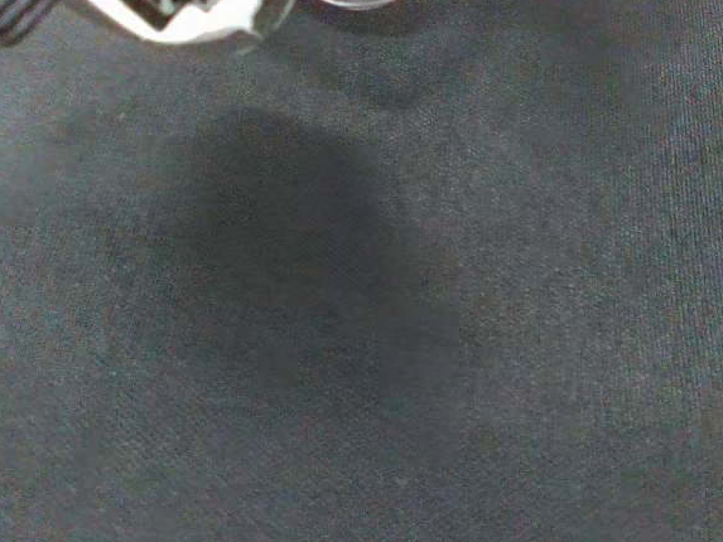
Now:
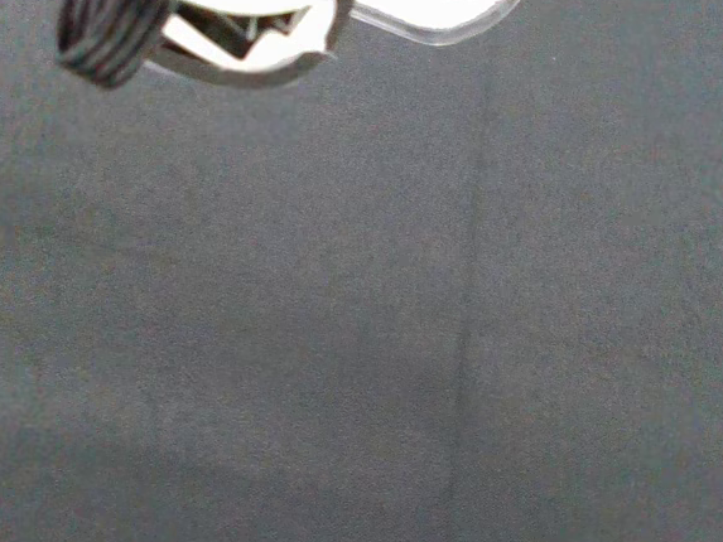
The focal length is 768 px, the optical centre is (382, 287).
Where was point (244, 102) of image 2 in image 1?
out of view
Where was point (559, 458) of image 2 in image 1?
out of view
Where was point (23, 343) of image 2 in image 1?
[61, 241]
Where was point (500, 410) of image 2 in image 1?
out of view
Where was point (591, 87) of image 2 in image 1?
out of view
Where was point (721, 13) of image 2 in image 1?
out of view
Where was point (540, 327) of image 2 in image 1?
out of view
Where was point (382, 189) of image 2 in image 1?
out of view
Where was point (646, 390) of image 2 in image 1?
out of view
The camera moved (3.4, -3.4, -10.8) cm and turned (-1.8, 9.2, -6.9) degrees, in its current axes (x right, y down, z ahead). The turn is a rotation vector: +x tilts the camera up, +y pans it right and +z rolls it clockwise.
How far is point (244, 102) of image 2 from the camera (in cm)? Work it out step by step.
Same point in image 1: out of view, so can't triangulate
Estimated depth ≈ 27.5 cm
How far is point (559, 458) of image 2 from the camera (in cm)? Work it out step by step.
Same point in image 1: out of view, so can't triangulate
Estimated depth ≈ 24.4 cm
